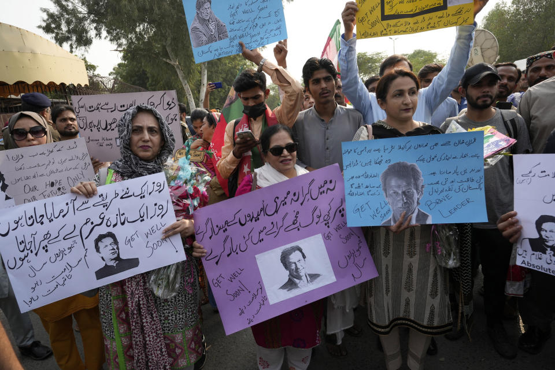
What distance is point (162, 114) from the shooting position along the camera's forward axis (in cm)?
283

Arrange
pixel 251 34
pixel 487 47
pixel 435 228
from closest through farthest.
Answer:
1. pixel 435 228
2. pixel 251 34
3. pixel 487 47

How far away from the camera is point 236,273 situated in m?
1.90

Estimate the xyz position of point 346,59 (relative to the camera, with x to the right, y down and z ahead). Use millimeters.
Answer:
(609, -1103, 2602)

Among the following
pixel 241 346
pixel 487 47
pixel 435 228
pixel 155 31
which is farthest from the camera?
pixel 155 31

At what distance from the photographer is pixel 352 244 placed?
2.03 meters

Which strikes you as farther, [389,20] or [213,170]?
[213,170]

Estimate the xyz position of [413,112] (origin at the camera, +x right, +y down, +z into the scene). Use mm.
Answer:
(908, -486, 1978)

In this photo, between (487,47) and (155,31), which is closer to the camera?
(487,47)

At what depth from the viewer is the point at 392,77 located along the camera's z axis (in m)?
1.99

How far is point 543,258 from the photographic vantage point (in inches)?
64.6

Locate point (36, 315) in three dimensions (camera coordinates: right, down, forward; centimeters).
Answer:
(-323, 174, 395)

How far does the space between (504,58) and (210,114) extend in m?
31.3

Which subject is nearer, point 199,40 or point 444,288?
point 444,288

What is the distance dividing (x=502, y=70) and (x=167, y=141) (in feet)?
14.4

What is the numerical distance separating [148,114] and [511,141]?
7.47 ft

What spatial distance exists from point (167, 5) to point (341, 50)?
1988 centimetres

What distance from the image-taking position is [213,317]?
3.55 meters

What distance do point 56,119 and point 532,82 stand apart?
17.8 ft

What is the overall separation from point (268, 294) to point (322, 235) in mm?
526

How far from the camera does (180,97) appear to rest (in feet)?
93.8

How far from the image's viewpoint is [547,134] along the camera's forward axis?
2.60m

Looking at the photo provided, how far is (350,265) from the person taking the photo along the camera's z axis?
2008mm
